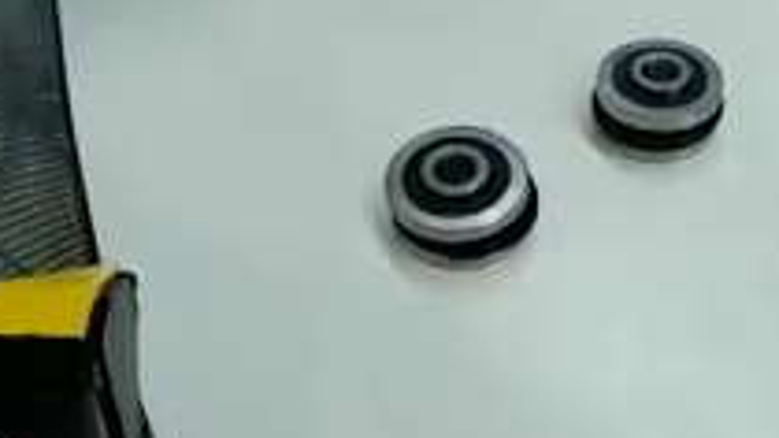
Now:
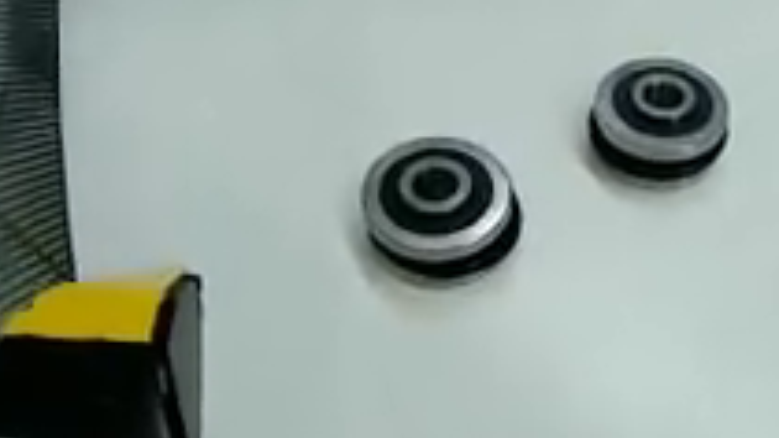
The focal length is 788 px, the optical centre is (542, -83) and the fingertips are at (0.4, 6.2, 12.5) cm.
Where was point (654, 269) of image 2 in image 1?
[665, 239]
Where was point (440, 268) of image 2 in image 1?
[463, 248]
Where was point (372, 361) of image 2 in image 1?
[398, 346]
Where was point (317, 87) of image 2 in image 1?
[324, 90]
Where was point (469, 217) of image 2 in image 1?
[488, 198]
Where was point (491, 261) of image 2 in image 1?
[511, 240]
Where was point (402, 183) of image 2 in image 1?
[424, 170]
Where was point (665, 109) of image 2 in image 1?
[664, 83]
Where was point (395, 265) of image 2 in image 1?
[419, 248]
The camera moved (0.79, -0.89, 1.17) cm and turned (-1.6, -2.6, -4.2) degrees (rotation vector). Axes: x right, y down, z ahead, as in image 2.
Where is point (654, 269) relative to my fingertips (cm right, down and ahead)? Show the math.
Match in image 1: (665, 239)
Lens distortion: too large to triangulate
Depth ≈ 20.4 cm
Right of the camera ≈ 3.1 cm
Down from the camera ≈ 9.9 cm
From the fingertips = (right, down, depth) - fingertips = (3.1, 9.9, 20.4) - (0.4, 6.2, 12.5) = (2.7, 3.7, 7.9) cm
Between the fingers? no
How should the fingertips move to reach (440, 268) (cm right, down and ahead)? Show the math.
Match in image 1: (463, 248)
Lens distortion: too large to triangulate
Depth ≈ 19.3 cm
Right of the camera ≈ -2.7 cm
Down from the camera ≈ 9.3 cm
From the fingertips = (right, down, depth) - fingertips = (-2.7, 9.3, 19.3) - (0.4, 6.2, 12.5) = (-3.1, 3.1, 6.8) cm
Between the fingers? no
